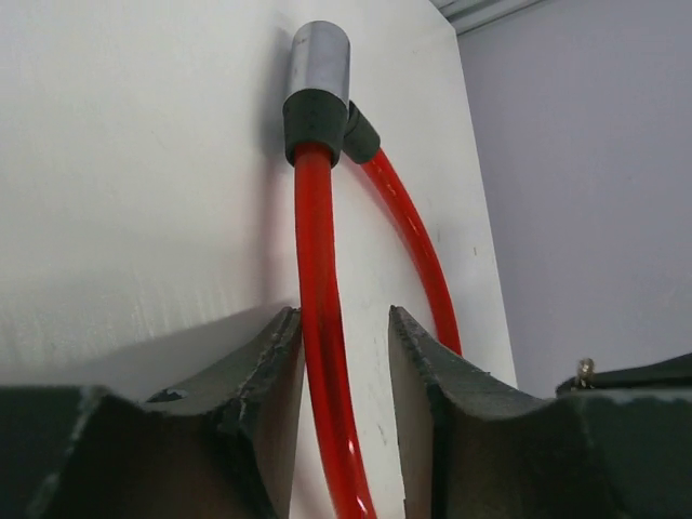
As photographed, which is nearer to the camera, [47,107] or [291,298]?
[47,107]

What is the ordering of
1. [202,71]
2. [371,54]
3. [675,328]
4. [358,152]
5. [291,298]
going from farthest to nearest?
[675,328], [371,54], [358,152], [291,298], [202,71]

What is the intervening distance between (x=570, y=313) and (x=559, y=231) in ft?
0.295

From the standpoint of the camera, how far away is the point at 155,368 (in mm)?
102

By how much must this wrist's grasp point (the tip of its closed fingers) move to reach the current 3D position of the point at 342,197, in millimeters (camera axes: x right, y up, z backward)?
(-2, 47, -36)

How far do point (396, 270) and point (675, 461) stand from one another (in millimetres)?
190

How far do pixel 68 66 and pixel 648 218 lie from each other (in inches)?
18.93

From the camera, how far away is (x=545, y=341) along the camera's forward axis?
0.477 metres

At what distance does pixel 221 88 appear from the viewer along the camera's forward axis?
0.436ft

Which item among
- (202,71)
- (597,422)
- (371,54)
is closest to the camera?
(597,422)

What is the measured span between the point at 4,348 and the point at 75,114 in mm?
52

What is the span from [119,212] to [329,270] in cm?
5.8

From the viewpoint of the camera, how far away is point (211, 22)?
13.3cm

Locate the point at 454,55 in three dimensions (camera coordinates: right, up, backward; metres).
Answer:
(0.097, 0.187, -0.378)

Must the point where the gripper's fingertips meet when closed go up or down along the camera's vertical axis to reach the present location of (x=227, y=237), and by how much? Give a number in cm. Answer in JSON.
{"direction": "up", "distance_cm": 2.6}

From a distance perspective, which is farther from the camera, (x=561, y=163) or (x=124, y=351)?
(x=561, y=163)

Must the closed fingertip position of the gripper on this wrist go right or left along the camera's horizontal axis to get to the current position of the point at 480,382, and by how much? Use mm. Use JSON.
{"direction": "right", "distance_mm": 26}

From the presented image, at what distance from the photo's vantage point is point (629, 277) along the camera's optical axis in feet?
1.408

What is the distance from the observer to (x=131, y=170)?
10.4 centimetres

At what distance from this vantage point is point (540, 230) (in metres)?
0.463

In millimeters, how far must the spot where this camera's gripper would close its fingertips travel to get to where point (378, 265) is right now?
60

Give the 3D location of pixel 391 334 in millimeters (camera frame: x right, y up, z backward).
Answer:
(14, -22, -135)

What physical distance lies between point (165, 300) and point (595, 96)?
18.23 inches

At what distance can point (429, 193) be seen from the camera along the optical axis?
0.911ft

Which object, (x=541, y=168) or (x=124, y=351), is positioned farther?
(x=541, y=168)

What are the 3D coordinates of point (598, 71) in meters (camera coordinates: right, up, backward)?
(0.249, 0.190, -0.414)

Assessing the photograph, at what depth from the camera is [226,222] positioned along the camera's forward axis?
5.02 inches
